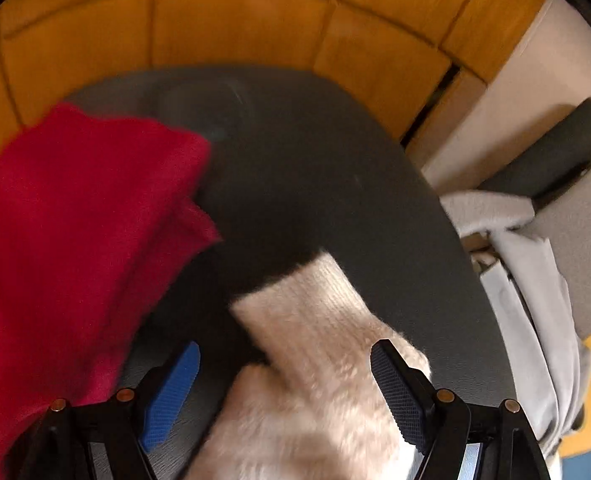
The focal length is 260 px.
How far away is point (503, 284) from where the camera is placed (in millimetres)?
318

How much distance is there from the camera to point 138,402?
0.052m

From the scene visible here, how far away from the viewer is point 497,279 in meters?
0.324

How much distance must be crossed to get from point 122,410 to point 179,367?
30 mm

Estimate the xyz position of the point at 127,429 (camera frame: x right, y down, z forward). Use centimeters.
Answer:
(-4.3, 4.7, 4.1)

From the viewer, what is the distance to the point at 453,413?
2.03 inches

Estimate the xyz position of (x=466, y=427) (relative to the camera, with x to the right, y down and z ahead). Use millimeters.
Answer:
(50, 50, 45)

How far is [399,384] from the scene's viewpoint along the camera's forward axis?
2.98 inches

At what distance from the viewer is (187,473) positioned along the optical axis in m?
0.094

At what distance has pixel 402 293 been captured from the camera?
19.6 cm

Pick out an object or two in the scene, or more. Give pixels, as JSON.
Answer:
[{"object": "grey table", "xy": [327, 178]}, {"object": "folded red garment", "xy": [66, 229]}]

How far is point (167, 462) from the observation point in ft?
0.309
